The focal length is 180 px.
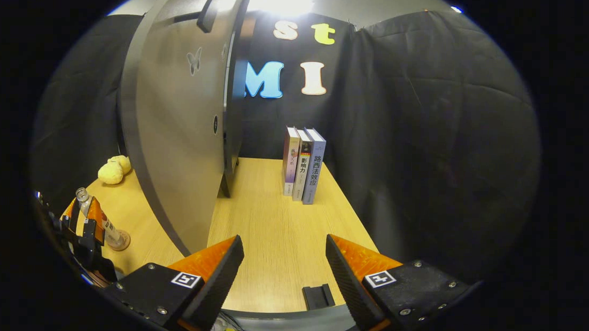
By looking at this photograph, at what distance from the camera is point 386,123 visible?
2.580 ft

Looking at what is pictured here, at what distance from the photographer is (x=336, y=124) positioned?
102.3 centimetres

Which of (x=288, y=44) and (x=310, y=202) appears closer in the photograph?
(x=310, y=202)

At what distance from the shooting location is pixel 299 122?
0.998 m

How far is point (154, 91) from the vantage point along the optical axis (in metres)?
0.082

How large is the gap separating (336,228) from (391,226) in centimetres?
48.0

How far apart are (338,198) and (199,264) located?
23.31 inches

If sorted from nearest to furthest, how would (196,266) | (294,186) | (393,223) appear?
(196,266)
(294,186)
(393,223)

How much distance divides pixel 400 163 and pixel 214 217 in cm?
83.8

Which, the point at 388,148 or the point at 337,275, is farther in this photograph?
the point at 388,148

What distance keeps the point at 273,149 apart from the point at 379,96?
28.32 inches

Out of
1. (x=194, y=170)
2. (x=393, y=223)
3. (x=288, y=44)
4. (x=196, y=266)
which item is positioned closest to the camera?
(x=196, y=266)

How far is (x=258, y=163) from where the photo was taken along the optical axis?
0.785 metres

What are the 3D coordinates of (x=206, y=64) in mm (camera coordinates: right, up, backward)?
(-129, 171, -185)

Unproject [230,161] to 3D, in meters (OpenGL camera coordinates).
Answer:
(-0.186, 0.013, -0.470)

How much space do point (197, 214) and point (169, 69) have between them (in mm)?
226

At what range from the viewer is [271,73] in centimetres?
87.3

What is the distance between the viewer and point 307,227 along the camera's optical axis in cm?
48.5

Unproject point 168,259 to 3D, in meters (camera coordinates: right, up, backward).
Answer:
(-0.295, -0.260, -0.260)

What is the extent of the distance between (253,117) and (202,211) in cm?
77.7

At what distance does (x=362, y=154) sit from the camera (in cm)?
91.3

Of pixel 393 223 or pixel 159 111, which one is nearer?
pixel 159 111

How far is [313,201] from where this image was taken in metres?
0.596
